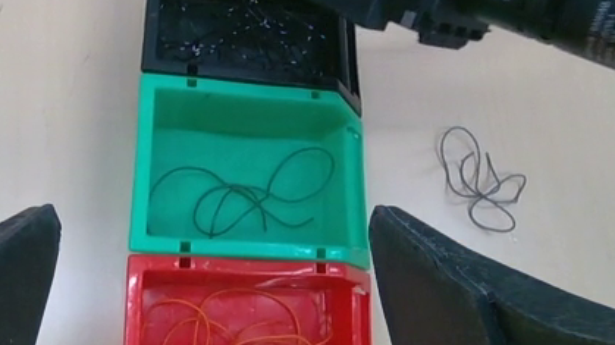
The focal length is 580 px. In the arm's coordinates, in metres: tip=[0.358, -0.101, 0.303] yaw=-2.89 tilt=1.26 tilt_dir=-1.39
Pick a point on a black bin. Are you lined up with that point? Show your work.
Black bin: pixel (226, 16)
Spot straight below the gripper: (146, 315)
Offset right in the picture ≈ 0.057 m
Offset up in the picture ≈ 0.249 m
Picture right, in the arm's axes = (cos(yaw), sin(yaw)) = (cos(-2.89), sin(-2.89)) = (-0.969, -0.249)
Picture up, in the arm's axes = (-sin(yaw), cos(yaw)) = (0.249, -0.969)
Move = offset right × picture right + offset up × picture up = 0.057 × (-0.969, -0.249) + 0.249 × (0.249, -0.969) = (0.007, -0.255) m
Target = tip + move = (0.358, -0.101) + (0.007, -0.255) = (0.365, -0.356) m
Distance to move = √(0.007² + (-0.255)²) = 0.255 m
Lined up (within 0.02 m)? 0.255 ≥ 0.02, so no
